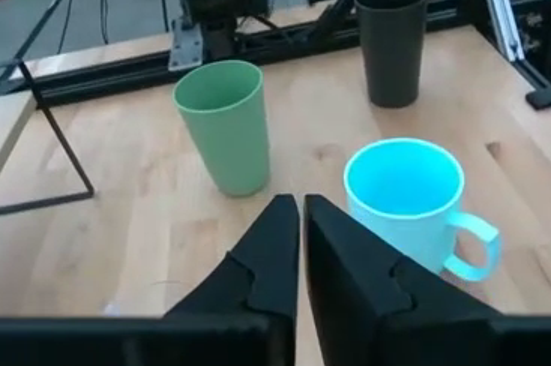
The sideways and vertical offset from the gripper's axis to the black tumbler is 0.139m to the right and 0.008m up.
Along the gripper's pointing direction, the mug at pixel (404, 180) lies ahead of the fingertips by 0.270m.
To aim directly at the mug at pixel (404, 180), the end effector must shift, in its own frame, down.
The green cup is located 0.334m from the end effector's fingertips.
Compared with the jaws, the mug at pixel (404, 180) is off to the right.
